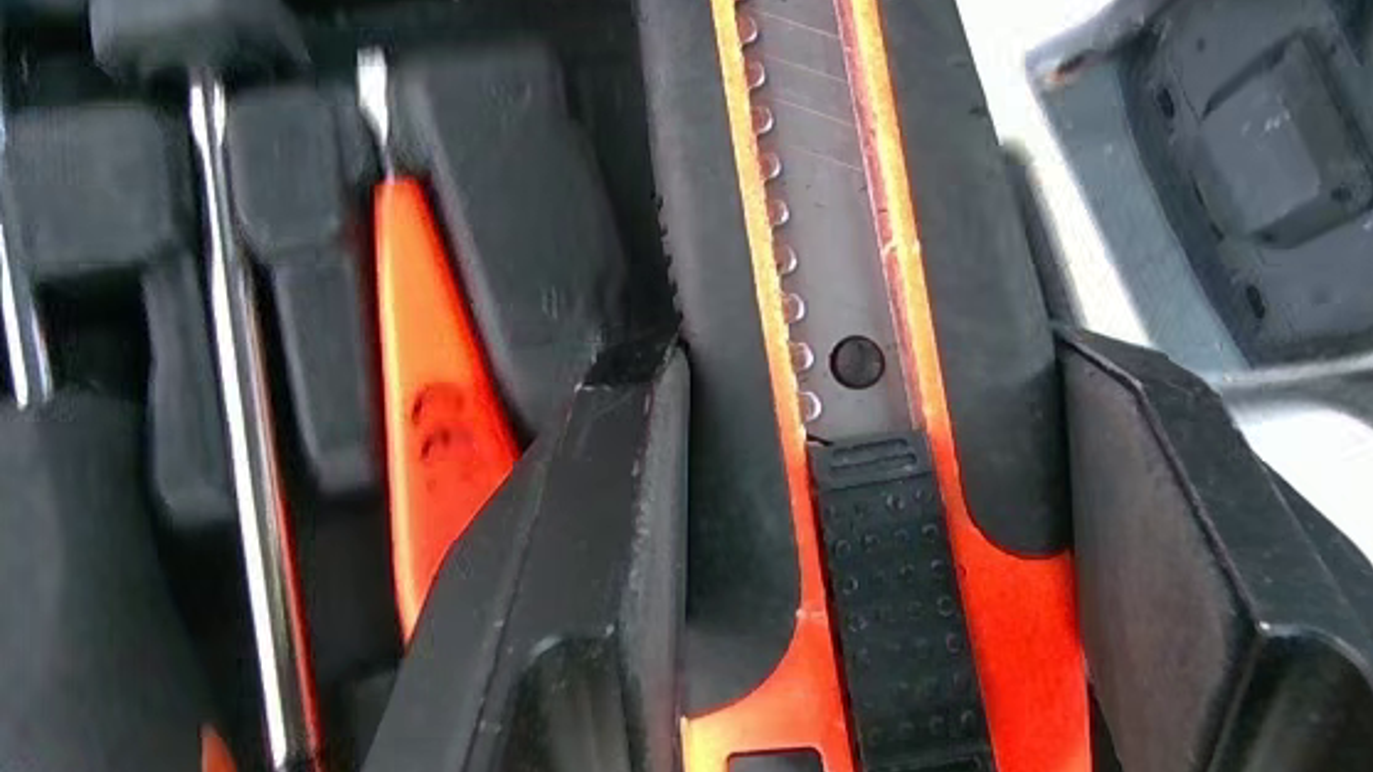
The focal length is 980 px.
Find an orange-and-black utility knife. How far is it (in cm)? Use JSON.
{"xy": [883, 642], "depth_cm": 8.8}
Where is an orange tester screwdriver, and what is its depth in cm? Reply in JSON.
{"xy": [452, 450], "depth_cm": 10.8}
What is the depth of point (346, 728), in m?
0.106
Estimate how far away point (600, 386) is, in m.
0.087
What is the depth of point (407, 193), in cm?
11.9
